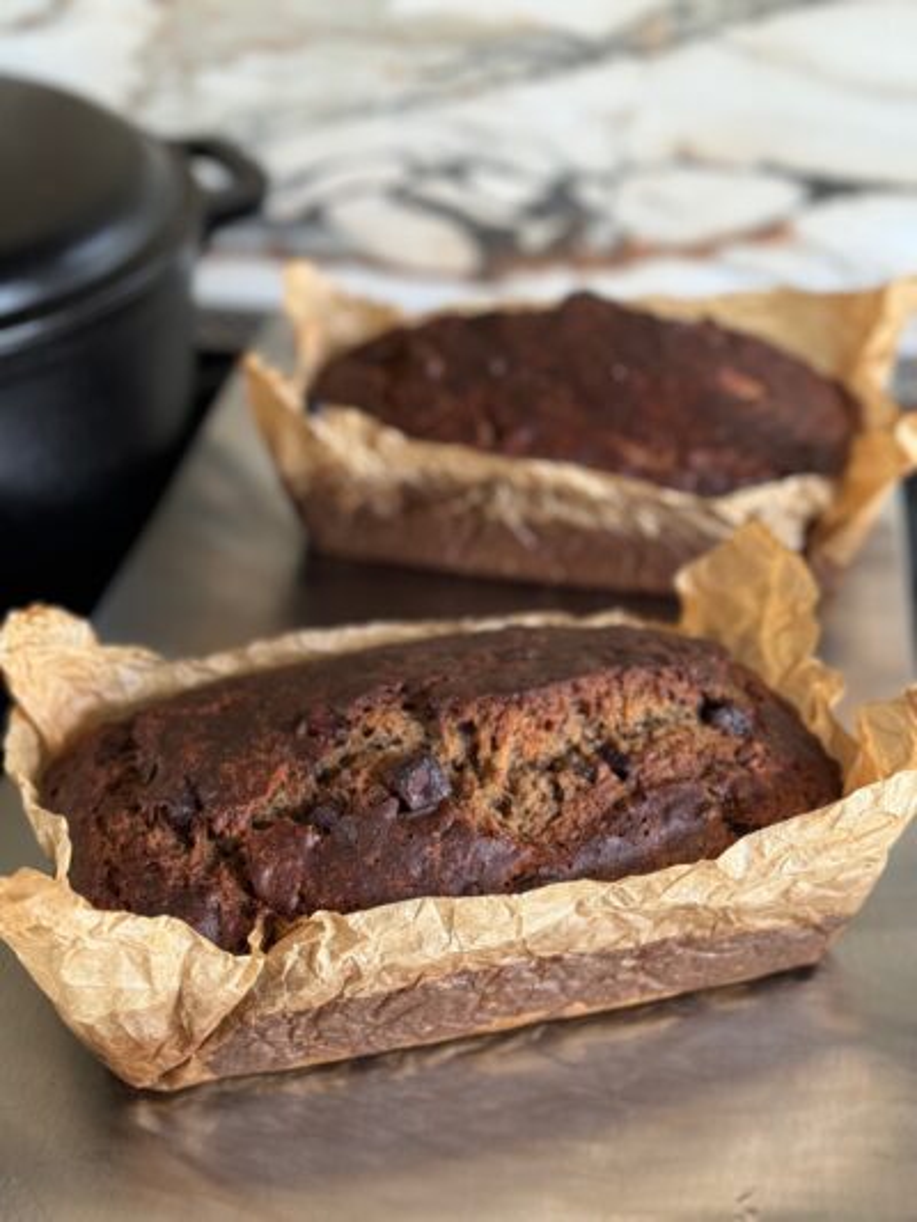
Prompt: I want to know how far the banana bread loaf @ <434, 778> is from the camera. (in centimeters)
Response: 88.8

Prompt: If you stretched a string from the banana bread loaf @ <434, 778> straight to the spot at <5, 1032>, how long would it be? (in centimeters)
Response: 15.5

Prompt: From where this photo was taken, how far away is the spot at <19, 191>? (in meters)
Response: 1.079

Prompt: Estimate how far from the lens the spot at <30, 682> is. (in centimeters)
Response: 94.4

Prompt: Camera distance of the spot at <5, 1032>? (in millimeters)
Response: 900

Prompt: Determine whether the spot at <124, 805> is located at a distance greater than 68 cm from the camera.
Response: yes

